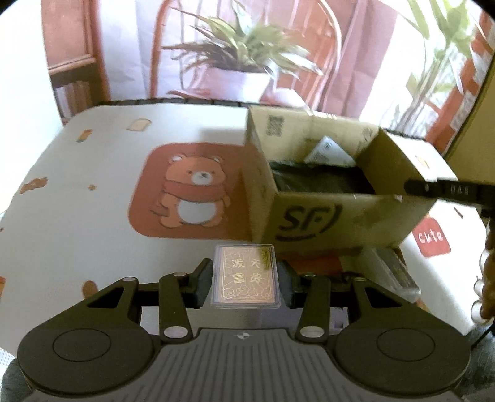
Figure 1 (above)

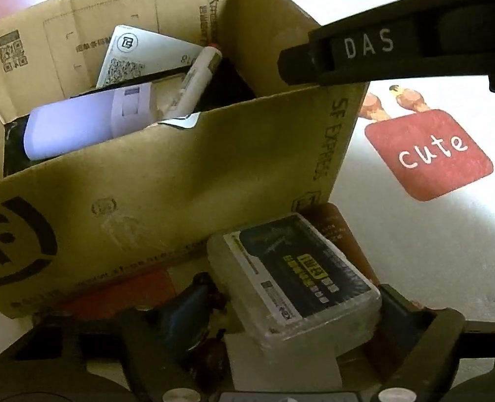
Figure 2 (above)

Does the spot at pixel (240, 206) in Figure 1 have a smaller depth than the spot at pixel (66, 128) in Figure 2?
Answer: no
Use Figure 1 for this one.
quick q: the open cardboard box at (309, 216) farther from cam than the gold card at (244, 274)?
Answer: yes
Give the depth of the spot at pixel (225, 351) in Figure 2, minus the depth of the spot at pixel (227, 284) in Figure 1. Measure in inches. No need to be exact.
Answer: 1
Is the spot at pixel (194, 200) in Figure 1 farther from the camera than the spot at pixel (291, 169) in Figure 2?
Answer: yes
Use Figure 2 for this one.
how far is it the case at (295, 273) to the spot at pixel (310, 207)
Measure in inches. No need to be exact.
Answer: 2
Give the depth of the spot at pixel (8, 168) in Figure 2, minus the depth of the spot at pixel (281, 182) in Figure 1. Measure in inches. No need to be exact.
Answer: -3
